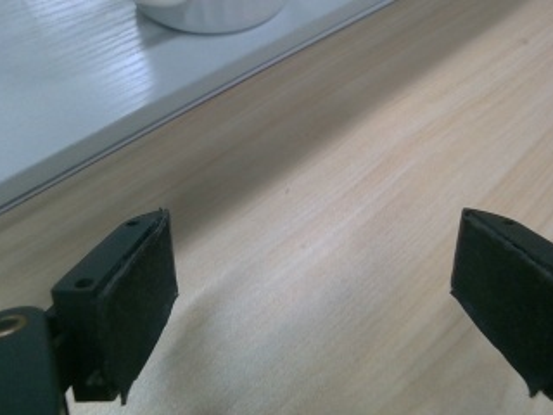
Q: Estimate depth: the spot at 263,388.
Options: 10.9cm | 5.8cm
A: 10.9cm
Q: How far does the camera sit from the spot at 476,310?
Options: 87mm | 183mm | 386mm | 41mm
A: 87mm
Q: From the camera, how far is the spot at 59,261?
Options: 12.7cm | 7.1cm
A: 12.7cm
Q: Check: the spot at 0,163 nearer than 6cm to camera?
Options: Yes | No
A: No
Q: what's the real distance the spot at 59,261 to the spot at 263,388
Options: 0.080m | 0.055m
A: 0.080m
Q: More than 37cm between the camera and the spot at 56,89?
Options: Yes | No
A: No
